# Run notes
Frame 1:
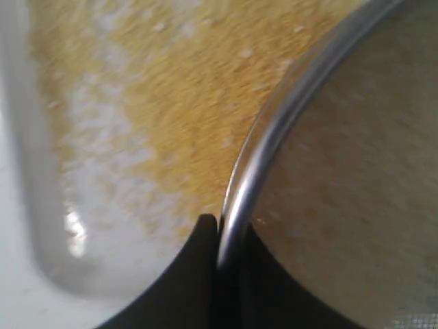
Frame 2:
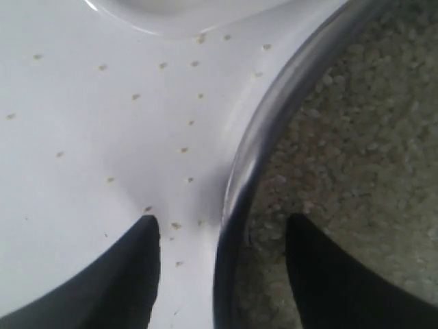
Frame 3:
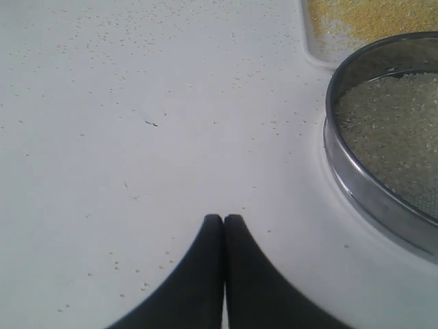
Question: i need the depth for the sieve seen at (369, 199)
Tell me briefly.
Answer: Approximately 21.8 cm.

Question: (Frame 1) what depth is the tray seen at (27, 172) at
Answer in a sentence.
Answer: The camera is 16.2 cm from the tray seen at (27, 172).

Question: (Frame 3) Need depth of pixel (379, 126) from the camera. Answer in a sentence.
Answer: I'd say 28.2 cm.

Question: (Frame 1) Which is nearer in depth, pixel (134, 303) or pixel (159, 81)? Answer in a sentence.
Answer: Pixel (134, 303) is nearer.

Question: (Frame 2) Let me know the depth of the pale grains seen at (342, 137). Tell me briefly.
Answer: 11.6 cm.

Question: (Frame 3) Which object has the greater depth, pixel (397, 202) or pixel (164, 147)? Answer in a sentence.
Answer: Pixel (164, 147) is more distant.

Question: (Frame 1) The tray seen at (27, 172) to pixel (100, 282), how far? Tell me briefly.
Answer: Somewhere around 6.8 cm.

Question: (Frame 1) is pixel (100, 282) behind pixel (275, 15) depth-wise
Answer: Yes.

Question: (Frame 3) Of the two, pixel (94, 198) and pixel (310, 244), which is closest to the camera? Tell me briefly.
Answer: Pixel (310, 244), by the look of it.

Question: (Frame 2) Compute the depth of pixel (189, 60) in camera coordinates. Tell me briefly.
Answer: Roughly 11.8 cm from the viewpoint.

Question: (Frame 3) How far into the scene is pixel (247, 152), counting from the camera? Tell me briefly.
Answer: Approximately 28.5 cm.

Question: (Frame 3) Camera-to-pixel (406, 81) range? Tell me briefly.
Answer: 31.5 cm from the camera.

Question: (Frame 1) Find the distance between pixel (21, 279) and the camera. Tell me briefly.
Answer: 17.5 cm.

